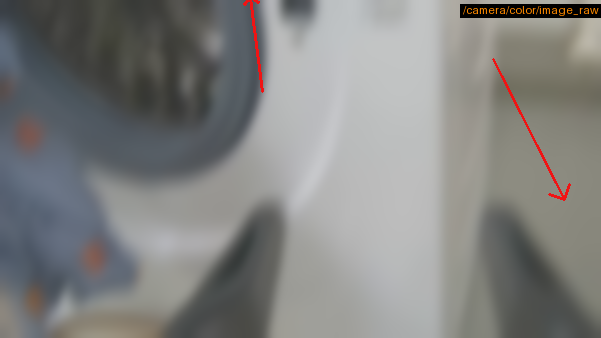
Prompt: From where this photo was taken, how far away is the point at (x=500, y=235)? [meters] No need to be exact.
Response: From the viewpoint of this photo, the point at (x=500, y=235) is 0.09 m away.

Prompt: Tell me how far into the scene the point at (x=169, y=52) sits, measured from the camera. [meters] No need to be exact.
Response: From the viewpoint of this photo, the point at (x=169, y=52) is 0.73 m away.

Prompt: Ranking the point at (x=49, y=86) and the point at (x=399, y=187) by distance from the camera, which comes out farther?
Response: In terms of distance to the camera, between the point at (x=49, y=86) and the point at (x=399, y=187) the larger belongs to the point at (x=49, y=86).

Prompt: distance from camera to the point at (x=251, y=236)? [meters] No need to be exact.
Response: The range from the camera to the point at (x=251, y=236) is 0.09 m.

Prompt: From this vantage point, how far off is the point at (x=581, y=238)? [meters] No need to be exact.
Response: In this image, the depth of the point at (x=581, y=238) is roughly 0.70 m.

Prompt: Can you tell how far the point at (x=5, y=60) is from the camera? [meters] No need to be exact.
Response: The photo places the point at (x=5, y=60) at a depth of 0.30 m.

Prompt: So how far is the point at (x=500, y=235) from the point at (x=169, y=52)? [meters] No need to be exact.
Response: The straight-line distance between the point at (x=500, y=235) and the point at (x=169, y=52) is 0.70 m.

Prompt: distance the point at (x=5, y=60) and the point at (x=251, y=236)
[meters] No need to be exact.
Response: The 3D distance between the point at (x=5, y=60) and the point at (x=251, y=236) comes to 0.27 m.

